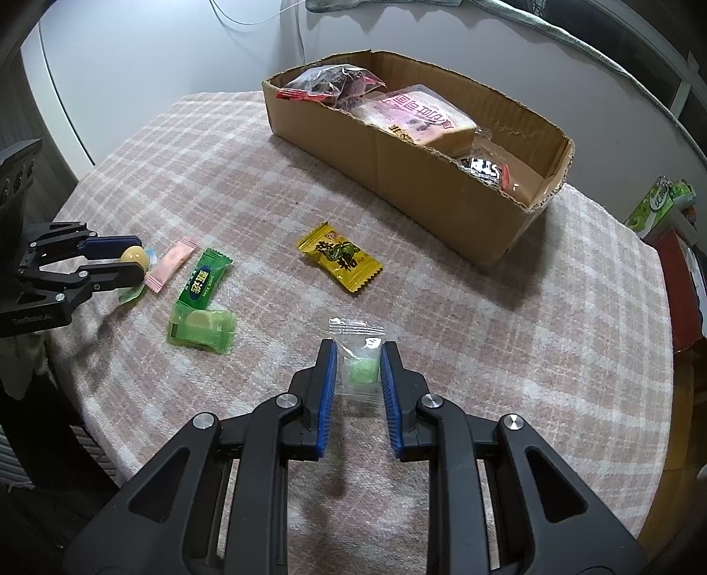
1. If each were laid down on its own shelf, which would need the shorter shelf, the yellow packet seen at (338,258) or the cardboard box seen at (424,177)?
the yellow packet
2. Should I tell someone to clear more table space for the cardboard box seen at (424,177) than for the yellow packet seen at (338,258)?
yes
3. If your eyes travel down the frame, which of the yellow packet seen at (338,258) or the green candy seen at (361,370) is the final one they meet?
the green candy
